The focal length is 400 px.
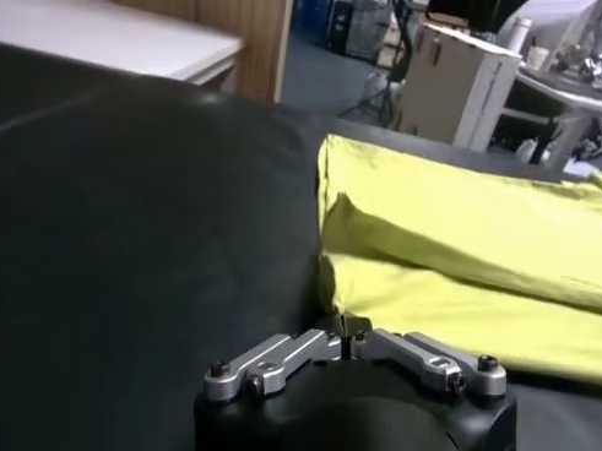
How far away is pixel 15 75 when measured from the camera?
19.36 inches

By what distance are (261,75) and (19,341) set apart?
38.21 inches

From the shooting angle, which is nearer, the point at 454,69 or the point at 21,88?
the point at 21,88

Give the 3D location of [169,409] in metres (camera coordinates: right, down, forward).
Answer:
(-0.058, 0.081, 0.180)

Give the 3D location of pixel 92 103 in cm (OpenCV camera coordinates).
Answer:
(-23.2, -13.6, 46.2)

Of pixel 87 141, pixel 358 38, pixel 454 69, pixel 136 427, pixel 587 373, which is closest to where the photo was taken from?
pixel 136 427

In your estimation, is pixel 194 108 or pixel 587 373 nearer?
pixel 587 373

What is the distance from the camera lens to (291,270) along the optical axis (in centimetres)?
27.7

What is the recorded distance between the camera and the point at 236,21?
3.628ft

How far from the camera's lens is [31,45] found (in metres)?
0.62

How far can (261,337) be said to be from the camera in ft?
0.73

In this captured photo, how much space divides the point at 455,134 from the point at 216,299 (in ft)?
3.61

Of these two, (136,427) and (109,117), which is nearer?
(136,427)

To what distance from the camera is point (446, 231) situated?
0.35 meters

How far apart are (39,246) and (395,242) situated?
0.23m

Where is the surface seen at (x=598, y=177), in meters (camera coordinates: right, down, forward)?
(0.419, -0.068, 0.537)

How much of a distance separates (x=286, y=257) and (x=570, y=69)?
2.78 m

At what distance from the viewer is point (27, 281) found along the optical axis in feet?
0.75

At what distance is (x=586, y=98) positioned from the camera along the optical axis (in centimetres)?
122.5

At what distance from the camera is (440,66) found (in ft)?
4.34

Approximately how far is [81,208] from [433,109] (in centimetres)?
129.1

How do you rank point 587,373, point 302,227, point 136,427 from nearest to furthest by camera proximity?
point 136,427 → point 587,373 → point 302,227

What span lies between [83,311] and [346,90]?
424.5 cm
